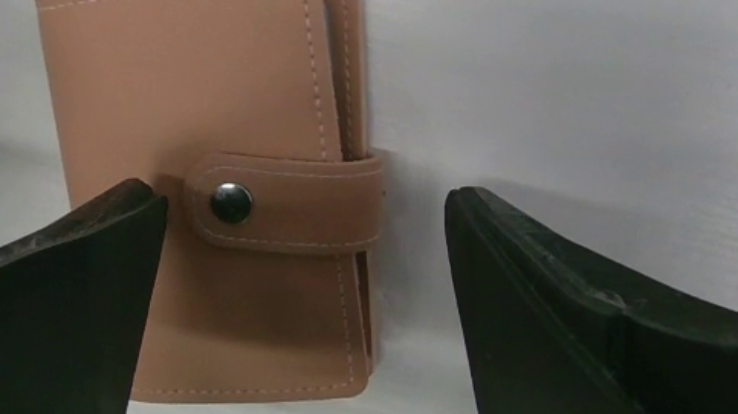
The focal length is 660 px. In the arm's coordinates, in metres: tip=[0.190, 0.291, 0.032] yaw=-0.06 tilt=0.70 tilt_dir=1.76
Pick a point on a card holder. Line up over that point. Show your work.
Card holder: pixel (207, 71)
Spot straight below the gripper: (301, 198)
Gap right in the picture: about -0.022 m
Gap up in the picture: about 0.029 m
Picture right, in the arm's axes = (cos(yaw), sin(yaw)) = (cos(-0.06), sin(-0.06)) = (0.998, -0.060)
Picture up, in the arm's axes = (-sin(yaw), cos(yaw)) = (0.060, 0.998)
Move = gap right * picture right + gap up * picture up = -0.022 * (0.998, -0.060) + 0.029 * (0.060, 0.998) = (-0.020, 0.030) m
New position = tip + move = (0.190, 0.291) + (-0.020, 0.030) = (0.170, 0.321) m
Distance to move = sqrt((-0.020)^2 + 0.030^2) = 0.036 m
Lined up to begin with (within 0.02 m)? 0.036 >= 0.02, so no
